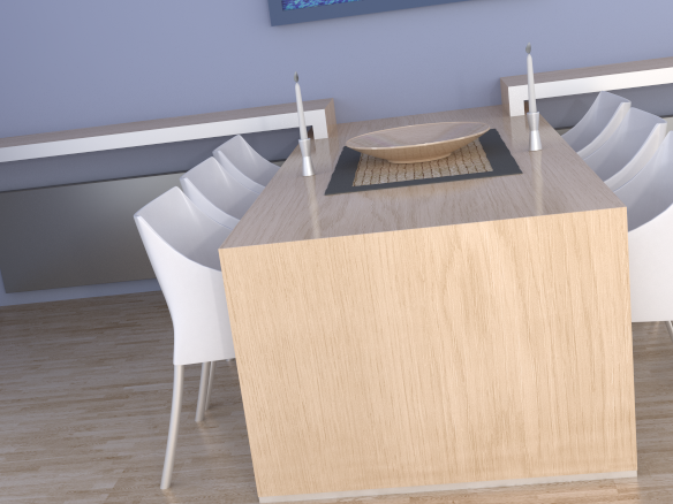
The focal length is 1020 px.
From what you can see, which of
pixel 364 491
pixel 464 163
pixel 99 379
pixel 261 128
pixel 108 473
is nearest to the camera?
pixel 364 491

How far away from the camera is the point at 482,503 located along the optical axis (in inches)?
102

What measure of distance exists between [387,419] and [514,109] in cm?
202

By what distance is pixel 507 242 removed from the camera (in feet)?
8.24

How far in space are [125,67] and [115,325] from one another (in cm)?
122

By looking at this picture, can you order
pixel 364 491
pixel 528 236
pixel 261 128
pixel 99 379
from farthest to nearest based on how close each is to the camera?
pixel 261 128 > pixel 99 379 > pixel 364 491 > pixel 528 236

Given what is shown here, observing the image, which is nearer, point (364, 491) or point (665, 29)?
point (364, 491)

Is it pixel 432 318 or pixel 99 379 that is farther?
pixel 99 379

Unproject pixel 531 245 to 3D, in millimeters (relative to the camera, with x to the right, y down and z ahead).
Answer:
(476, -14, 2508)

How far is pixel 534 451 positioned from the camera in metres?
2.64

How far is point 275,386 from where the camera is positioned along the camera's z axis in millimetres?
2652

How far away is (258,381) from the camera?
104 inches

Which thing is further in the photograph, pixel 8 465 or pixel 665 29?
pixel 665 29

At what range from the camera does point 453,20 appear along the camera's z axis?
4.67 meters

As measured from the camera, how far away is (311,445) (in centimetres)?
269

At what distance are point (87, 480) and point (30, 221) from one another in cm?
225

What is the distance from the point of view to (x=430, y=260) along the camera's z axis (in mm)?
2538

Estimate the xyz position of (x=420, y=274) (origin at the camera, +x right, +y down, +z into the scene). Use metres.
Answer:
(0.21, 0.06, 2.55)

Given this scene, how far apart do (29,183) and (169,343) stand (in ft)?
4.37

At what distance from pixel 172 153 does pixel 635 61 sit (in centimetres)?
217

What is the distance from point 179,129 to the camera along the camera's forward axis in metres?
4.41

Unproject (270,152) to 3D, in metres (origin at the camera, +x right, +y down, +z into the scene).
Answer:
(-0.32, -0.47, 4.88)

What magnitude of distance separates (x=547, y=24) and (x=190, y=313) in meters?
2.57
